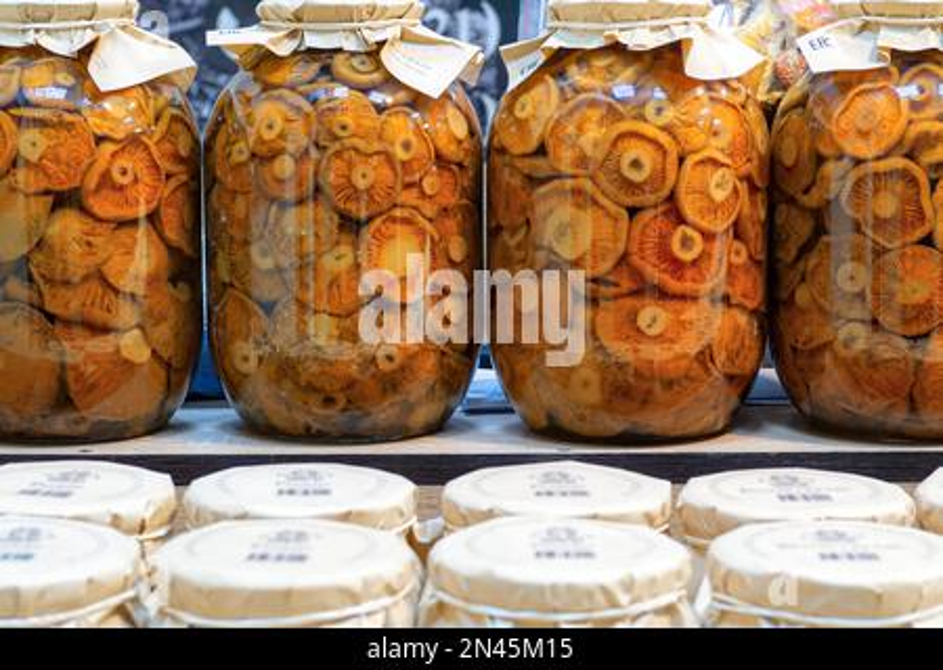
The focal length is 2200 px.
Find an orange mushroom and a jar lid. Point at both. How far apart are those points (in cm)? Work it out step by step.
Orange mushroom: pixel (656, 333), depth ≈ 118.4 cm
Jar lid: pixel (281, 572), depth ≈ 83.4 cm
Gap across the image ≈ 19.4 cm
Depth gap = 118.4 − 83.4 = 35.0 cm
Straight-line distance = √(gap across the image² + depth gap²) = √(19.4² + 35.0²) = 40.0 cm
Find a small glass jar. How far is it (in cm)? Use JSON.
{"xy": [631, 241], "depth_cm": 117.4}
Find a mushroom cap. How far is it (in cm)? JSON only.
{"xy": [889, 202], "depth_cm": 118.4}
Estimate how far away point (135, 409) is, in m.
1.210
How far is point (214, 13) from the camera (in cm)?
138.6
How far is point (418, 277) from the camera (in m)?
1.193
